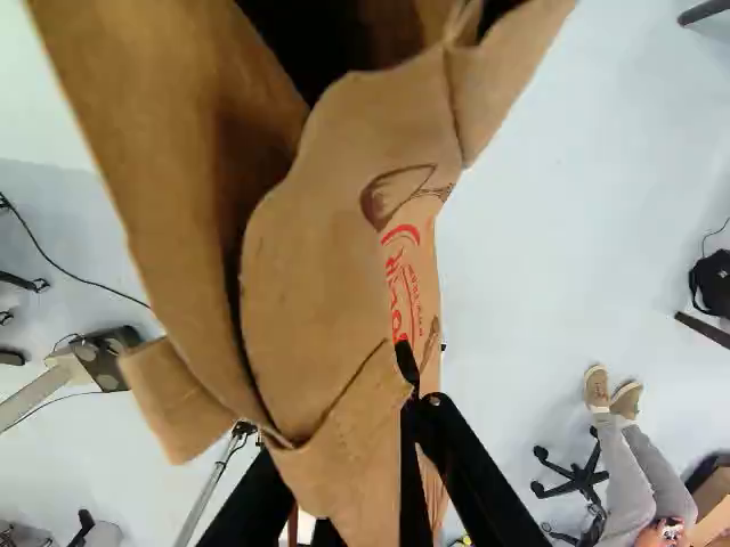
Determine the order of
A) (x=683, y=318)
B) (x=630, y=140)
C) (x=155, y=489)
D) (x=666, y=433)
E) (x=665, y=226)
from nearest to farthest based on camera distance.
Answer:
1. (x=630, y=140)
2. (x=665, y=226)
3. (x=683, y=318)
4. (x=666, y=433)
5. (x=155, y=489)

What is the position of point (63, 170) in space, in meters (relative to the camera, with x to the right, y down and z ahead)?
(-1.404, -0.520, 1.200)

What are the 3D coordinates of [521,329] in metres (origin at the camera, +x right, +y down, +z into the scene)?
(0.787, 0.240, 1.433)

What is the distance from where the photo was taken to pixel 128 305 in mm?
1419

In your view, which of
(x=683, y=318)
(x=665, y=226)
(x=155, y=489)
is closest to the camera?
(x=665, y=226)

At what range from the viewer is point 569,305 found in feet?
4.508

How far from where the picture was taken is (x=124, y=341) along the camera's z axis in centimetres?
139.7

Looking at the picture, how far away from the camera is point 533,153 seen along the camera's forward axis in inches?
43.36

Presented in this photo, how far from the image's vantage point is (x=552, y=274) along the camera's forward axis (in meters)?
1.306

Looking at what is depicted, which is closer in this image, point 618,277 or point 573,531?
point 618,277

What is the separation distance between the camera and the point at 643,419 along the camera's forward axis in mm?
1679

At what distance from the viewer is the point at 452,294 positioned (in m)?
1.357

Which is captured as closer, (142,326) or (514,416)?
(142,326)

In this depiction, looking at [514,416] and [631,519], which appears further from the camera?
[514,416]

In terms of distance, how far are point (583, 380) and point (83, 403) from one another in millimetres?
3041

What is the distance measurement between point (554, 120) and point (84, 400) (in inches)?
114.80

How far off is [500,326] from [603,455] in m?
0.884

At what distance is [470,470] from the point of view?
0.095 metres

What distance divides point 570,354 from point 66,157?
266.9 centimetres

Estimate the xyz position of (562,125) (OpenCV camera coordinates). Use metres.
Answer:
(0.753, -0.629, 1.063)

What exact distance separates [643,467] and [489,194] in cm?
161.8

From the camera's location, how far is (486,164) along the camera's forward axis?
44.00 inches

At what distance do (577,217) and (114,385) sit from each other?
2.500 m
